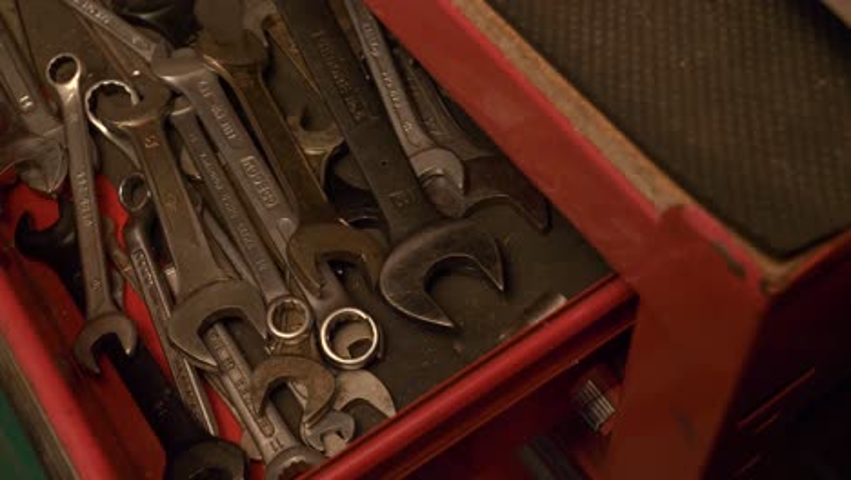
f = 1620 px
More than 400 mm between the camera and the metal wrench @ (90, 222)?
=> Yes
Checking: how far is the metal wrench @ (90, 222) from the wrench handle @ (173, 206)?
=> roughly 45 mm
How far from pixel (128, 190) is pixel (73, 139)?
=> Just about 42 mm.
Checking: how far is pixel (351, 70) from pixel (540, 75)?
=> Approximately 196 mm.
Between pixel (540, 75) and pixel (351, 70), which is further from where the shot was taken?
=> Pixel (351, 70) is the farther one.
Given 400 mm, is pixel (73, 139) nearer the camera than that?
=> No
